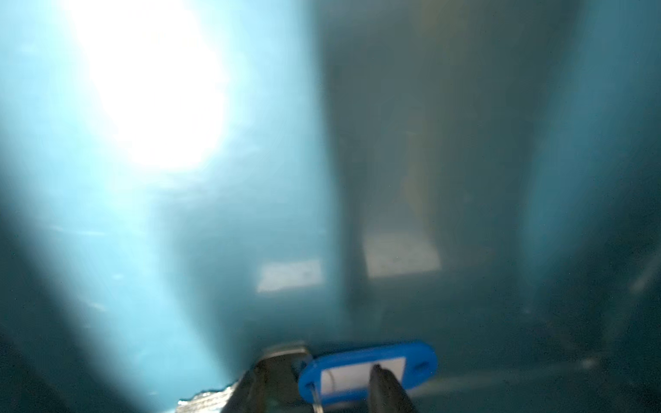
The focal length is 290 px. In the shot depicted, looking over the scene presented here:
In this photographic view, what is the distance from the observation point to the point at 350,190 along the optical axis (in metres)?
0.075

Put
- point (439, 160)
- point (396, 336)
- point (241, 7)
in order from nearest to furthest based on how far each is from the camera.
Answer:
point (241, 7)
point (439, 160)
point (396, 336)

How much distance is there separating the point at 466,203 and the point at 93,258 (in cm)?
9.8

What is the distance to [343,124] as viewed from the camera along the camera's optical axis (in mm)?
67

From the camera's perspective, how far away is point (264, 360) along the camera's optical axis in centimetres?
9.1

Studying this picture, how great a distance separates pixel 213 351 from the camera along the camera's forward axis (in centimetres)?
8.9

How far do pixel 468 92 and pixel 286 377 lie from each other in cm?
9.3

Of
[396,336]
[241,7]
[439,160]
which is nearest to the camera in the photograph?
[241,7]

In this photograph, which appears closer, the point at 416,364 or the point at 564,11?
the point at 564,11

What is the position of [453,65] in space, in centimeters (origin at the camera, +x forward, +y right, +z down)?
(6.6, 2.7, -2.9)

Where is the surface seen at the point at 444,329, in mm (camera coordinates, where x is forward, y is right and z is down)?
(101, 39, 40)

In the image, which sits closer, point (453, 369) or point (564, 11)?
point (564, 11)

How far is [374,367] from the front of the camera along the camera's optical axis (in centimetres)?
9.5

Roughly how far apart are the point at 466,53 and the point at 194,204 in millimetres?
69

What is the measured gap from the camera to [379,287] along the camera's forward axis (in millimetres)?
89

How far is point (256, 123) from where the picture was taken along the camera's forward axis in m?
0.061

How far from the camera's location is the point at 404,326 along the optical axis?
9.8cm

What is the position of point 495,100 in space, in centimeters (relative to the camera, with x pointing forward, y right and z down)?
(7.2, 3.9, -2.3)

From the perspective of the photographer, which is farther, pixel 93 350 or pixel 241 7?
pixel 93 350

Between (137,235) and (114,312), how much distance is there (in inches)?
1.05

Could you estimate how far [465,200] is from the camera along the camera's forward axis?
0.082 m

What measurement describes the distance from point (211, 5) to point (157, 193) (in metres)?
0.038
